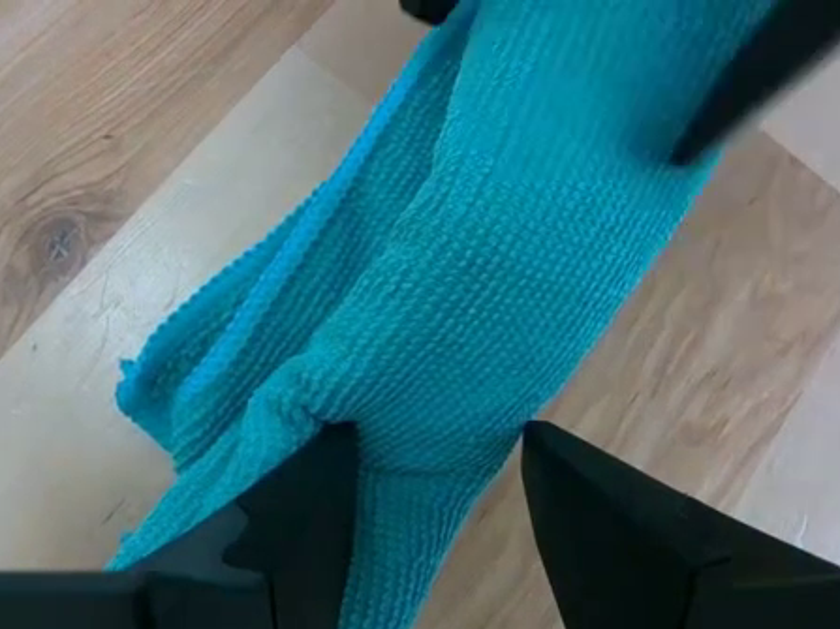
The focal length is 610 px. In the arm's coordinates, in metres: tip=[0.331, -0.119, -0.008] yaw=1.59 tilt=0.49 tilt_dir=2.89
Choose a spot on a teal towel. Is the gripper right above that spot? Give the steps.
Teal towel: at (485, 282)
Going straight down, the gripper lands at: (433, 448)
Gap right in the image ≈ 0.003 m
Gap up in the image ≈ 0.026 m
Image right, in the arm's axes = (cos(yaw), sin(yaw)) = (cos(1.59), sin(1.59)) = (-0.019, 1.000)
Image up, in the arm's axes = (-sin(yaw), cos(yaw)) = (-1.000, -0.019)
Move = gap right × image right + gap up × image up = 0.003 × (-0.019, 1.000) + 0.026 × (-1.000, -0.019) = (-0.026, 0.003) m
New position = tip + move = (0.331, -0.119) + (-0.026, 0.003) = (0.305, -0.116) m
Distance to move = √((-0.026)² + 0.003²) = 0.026 m
Lined up (within 0.02 m)? 0.026 ≥ 0.02, so no
